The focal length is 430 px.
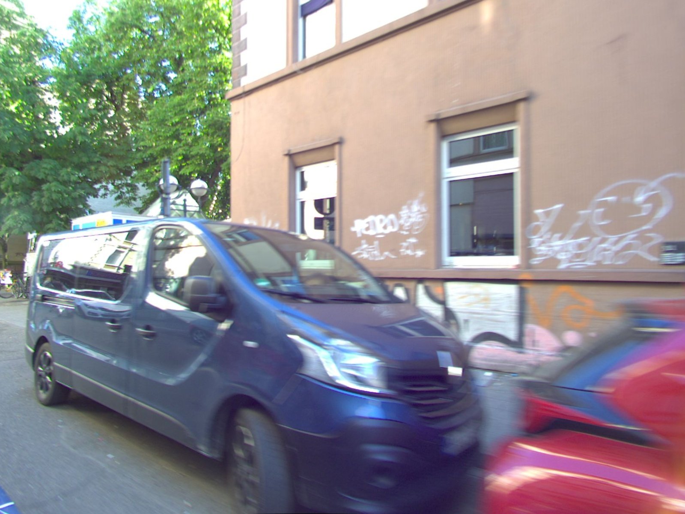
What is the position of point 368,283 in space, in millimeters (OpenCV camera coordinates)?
(222, 229, 3775)

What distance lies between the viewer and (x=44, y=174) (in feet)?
48.6

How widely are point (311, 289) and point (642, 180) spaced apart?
4.12 m

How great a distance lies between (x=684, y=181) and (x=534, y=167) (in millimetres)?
1458

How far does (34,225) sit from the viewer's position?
1472cm

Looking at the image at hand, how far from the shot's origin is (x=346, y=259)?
3.83 meters

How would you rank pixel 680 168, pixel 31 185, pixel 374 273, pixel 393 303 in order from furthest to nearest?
pixel 31 185 → pixel 680 168 → pixel 374 273 → pixel 393 303

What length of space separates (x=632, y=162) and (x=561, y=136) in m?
0.79

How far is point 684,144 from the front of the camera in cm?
474

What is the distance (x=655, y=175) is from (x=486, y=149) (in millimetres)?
3205

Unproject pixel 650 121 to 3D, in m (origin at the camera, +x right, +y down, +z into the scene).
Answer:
(3.32, -1.43, 4.90)

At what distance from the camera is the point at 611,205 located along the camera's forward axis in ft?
16.7

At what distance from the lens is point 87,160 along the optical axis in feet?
52.6

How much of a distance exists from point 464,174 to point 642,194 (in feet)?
6.86

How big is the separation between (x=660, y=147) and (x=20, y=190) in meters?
18.0

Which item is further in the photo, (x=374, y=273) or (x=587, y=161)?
(x=587, y=161)

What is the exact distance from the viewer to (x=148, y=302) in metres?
5.12

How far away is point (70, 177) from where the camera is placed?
15.0m

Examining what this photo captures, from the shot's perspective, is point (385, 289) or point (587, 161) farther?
point (587, 161)

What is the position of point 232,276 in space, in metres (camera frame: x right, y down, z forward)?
(-0.70, 0.12, 2.66)

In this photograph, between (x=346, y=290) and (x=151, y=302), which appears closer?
(x=346, y=290)

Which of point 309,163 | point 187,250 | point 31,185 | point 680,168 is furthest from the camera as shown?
point 31,185

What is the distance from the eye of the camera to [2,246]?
25715 millimetres
